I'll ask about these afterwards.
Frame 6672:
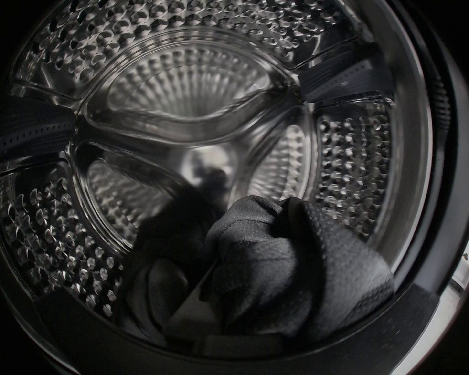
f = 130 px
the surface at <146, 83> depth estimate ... 13.9 centimeters
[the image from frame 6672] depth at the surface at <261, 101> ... 19.6 centimeters
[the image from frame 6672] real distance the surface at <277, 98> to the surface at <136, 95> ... 24.9 centimeters
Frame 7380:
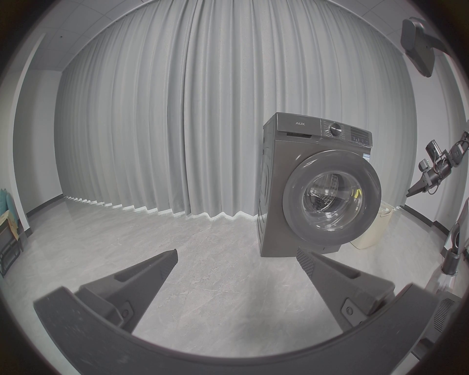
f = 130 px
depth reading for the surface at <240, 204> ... 124.1 centimeters
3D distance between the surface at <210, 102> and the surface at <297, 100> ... 72.1 centimeters
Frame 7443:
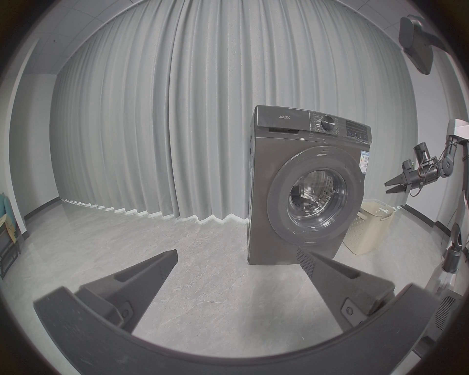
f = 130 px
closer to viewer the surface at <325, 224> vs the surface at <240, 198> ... the surface at <325, 224>
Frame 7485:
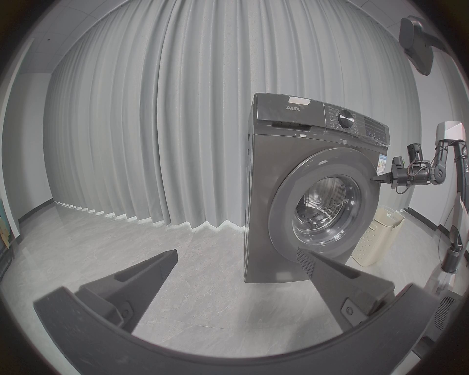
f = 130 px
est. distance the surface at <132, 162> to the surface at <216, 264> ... 103.6 centimeters
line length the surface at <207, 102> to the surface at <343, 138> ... 79.4 centimeters
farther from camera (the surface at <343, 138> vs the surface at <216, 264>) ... the surface at <216, 264>
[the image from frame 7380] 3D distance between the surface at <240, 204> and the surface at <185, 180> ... 57.4 centimeters
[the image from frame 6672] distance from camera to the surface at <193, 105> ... 15.6 centimeters
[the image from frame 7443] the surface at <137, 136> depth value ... 92.9 centimeters
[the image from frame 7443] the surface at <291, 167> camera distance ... 48.3 centimeters
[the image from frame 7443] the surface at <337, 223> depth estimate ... 55.3 centimeters
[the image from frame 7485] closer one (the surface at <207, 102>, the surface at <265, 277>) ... the surface at <265, 277>
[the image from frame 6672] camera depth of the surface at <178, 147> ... 16.1 centimeters
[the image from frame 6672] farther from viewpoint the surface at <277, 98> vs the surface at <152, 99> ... the surface at <277, 98>
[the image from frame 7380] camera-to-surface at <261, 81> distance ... 83.8 centimeters
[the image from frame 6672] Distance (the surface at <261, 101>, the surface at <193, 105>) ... 12.0 centimeters
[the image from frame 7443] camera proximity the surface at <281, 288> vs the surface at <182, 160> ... the surface at <281, 288>
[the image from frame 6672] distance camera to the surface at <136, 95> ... 13.8 centimeters
